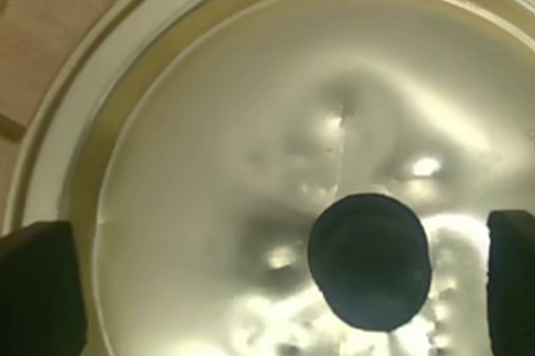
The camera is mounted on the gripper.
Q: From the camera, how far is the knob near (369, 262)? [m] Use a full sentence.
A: From the viewpoint of this photo, the knob near (369, 262) is 0.14 meters away.
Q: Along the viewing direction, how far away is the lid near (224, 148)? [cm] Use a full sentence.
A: From the lens, the lid near (224, 148) is about 17 centimeters away.
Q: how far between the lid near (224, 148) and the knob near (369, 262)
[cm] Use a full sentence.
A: Going straight from the lid near (224, 148) to the knob near (369, 262) covers 5 centimeters.
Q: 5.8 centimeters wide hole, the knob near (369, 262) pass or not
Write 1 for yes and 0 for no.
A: 1
